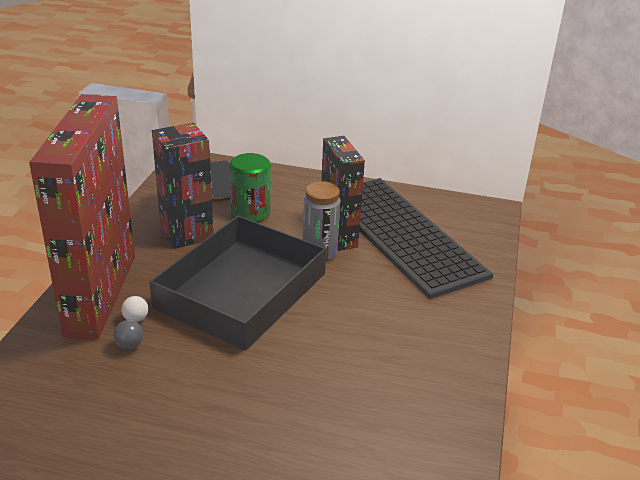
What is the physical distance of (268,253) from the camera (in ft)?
4.475

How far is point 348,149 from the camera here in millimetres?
1324

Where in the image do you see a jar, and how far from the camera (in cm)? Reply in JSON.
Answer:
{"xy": [322, 216], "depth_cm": 129.7}

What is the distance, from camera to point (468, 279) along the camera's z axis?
1305mm

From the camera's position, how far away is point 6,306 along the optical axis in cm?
233.4

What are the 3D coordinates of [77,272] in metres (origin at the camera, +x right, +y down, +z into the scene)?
(-0.339, 0.045, 1.099)

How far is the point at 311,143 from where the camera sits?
1.768m

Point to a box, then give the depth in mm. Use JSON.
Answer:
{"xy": [348, 183], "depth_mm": 1310}

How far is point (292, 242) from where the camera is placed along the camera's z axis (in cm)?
132.7

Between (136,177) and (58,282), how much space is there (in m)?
1.699

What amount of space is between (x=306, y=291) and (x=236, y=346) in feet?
0.560

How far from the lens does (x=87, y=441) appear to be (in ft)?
3.307

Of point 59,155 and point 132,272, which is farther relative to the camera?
point 132,272

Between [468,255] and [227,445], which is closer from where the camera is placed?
[227,445]

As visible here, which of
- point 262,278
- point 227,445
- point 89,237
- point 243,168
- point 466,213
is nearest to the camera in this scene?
point 227,445

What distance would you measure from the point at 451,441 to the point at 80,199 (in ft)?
1.919

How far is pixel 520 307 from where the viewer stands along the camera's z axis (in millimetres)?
2423

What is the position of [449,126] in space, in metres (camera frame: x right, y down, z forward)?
(0.274, -0.240, 1.664)

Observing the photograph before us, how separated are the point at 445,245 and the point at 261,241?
0.322 meters
